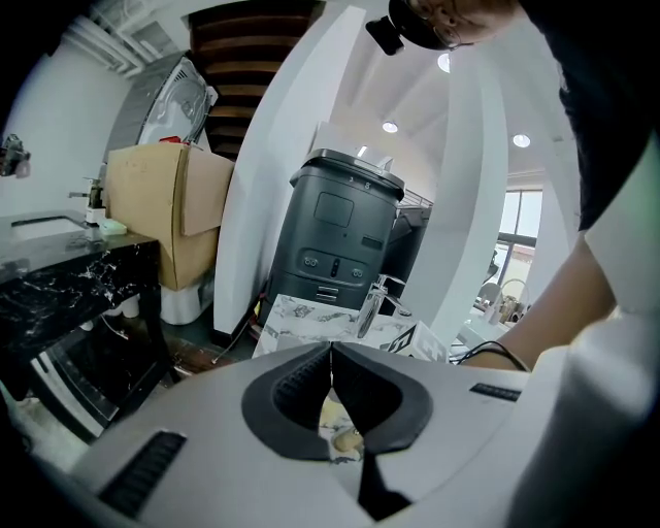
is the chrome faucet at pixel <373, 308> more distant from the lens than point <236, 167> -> No
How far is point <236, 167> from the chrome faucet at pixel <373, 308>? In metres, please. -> Around 0.679 metres
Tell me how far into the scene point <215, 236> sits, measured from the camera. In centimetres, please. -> Around 53.9 centimetres
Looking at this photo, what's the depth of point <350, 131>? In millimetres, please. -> Around 3862 millimetres
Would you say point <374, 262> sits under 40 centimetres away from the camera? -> No
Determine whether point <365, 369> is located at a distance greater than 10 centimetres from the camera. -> No
